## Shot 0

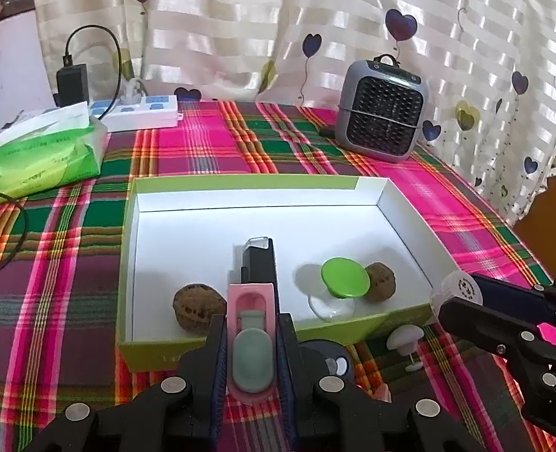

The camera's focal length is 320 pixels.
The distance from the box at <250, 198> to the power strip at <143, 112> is 22.7 cm.
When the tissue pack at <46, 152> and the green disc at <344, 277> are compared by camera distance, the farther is the tissue pack.
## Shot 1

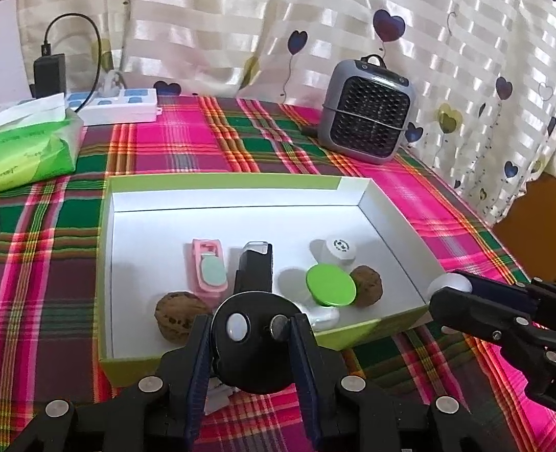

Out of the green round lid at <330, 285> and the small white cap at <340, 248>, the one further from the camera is the small white cap.
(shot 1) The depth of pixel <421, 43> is 48.8 cm.
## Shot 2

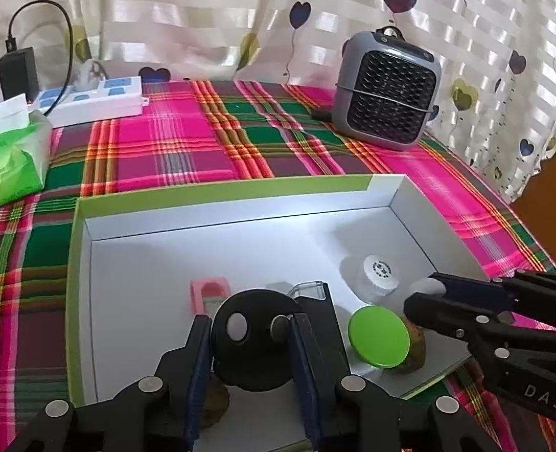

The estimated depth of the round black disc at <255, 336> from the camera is 11.3 cm.
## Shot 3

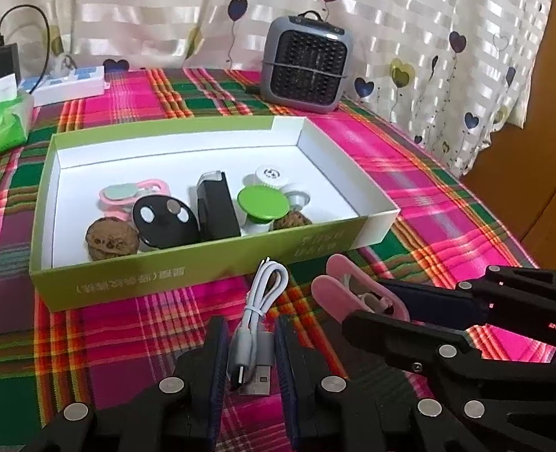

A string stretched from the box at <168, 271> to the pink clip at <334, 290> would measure 8.5 cm.
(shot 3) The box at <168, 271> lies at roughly 15.6 cm from the camera.
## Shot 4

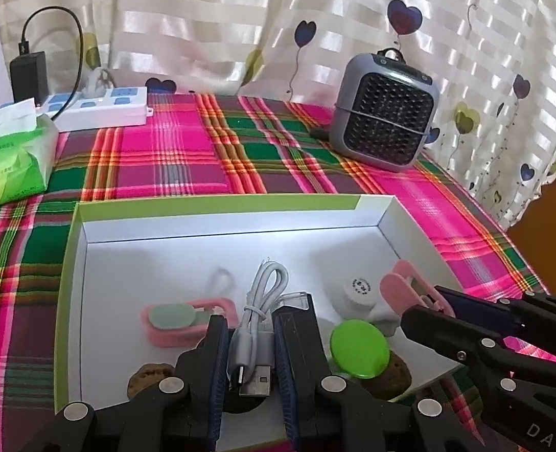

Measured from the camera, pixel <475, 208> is 38.5 cm away.
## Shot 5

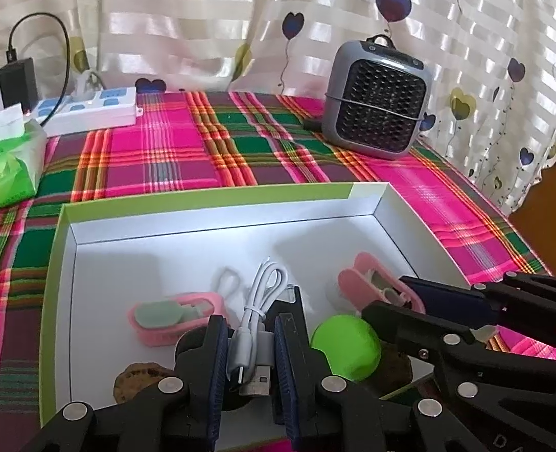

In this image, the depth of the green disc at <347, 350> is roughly 13.4 cm.
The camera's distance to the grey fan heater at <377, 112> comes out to 33.0 cm.
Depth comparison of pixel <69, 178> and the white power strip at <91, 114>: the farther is the white power strip at <91, 114>.
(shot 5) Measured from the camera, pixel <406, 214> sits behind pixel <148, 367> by 12.0 cm.
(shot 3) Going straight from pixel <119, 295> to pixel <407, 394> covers 17.4 cm.
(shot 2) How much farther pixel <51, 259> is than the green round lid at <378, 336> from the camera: 2.2 cm.
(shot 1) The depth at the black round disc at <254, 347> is 11.2 cm.
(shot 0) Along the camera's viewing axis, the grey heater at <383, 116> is 38.9 cm out.
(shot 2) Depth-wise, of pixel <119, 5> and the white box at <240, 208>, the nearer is the white box at <240, 208>.
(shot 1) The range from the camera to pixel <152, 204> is 23.8 cm.
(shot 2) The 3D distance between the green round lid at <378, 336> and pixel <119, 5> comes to 43.3 cm.
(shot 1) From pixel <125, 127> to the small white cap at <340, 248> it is 29.8 cm.
